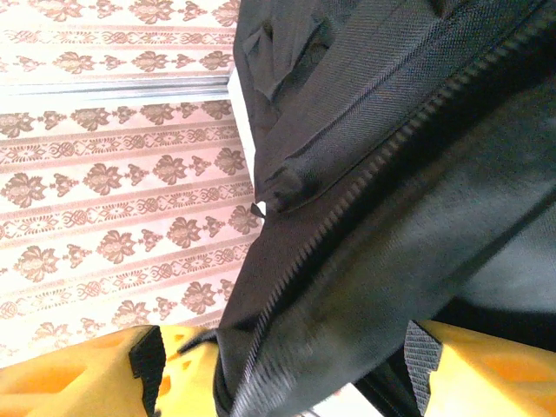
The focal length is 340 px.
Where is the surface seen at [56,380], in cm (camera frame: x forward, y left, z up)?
(7.1, 4.7, -3.6)

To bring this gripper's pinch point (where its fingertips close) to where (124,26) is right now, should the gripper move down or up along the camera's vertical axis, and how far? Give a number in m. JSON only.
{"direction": "up", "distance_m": 0.343}

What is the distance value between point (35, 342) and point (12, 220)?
8.84 inches

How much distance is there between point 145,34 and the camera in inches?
23.59

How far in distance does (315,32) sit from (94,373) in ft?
0.727

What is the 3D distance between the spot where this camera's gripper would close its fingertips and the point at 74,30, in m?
0.653

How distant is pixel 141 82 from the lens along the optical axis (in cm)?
72.3

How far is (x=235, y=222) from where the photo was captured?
774 millimetres

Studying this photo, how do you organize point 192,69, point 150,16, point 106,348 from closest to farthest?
point 106,348 < point 150,16 < point 192,69

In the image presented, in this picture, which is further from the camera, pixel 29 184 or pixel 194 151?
pixel 194 151

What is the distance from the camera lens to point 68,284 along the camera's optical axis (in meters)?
0.628

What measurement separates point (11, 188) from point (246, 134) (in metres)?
0.453

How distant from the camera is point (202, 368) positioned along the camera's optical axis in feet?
0.514

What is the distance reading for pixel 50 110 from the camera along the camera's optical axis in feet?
2.214

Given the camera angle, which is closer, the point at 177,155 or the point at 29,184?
the point at 29,184

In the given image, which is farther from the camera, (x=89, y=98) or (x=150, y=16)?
(x=89, y=98)

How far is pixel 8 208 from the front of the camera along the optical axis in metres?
0.616

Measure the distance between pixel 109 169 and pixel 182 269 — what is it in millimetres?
256

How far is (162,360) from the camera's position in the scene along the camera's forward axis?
92 millimetres

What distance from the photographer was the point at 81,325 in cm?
62.3

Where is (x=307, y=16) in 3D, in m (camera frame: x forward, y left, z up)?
(0.222, -0.017, 0.126)

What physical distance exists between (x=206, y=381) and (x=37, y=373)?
102mm

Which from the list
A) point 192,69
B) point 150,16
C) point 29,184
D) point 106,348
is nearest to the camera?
point 106,348

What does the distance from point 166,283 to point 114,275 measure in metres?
0.100

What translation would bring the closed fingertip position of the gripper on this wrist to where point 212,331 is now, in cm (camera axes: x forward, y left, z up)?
(7.6, 3.5, -2.6)

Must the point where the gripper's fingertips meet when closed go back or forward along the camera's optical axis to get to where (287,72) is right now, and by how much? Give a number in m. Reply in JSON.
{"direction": "forward", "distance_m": 0.170}

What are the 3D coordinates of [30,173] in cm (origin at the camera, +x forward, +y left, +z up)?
(64.0, 47.7, 6.7)
